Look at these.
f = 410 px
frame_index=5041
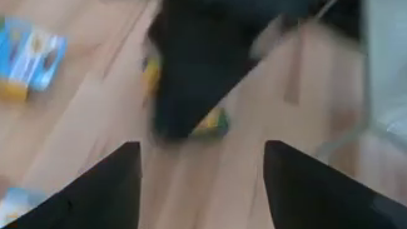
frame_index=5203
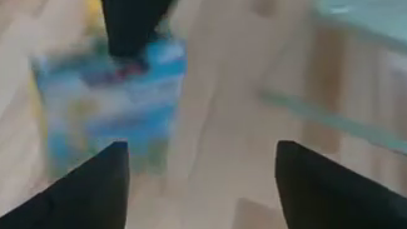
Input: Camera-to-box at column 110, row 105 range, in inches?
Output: 8.0 inches
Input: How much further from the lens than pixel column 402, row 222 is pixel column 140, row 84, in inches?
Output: 5.2 inches
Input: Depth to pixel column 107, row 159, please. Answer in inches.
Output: 3.6 inches
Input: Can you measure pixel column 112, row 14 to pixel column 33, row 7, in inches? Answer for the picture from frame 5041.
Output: 3.9 inches
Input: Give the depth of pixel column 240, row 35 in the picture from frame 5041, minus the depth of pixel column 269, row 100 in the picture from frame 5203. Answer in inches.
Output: -7.3 inches
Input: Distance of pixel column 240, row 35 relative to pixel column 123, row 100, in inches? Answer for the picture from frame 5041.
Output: 9.3 inches
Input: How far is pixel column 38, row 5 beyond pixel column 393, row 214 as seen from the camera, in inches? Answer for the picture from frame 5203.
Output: 13.5 inches
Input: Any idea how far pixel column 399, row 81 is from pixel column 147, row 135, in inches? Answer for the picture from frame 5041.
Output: 10.6 inches
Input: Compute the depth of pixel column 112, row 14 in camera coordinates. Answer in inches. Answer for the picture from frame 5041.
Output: 20.1 inches
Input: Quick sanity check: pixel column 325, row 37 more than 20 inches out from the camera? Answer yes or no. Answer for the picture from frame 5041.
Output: yes
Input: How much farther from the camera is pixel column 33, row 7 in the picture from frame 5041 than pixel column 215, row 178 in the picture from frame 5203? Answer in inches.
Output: 3.7 inches
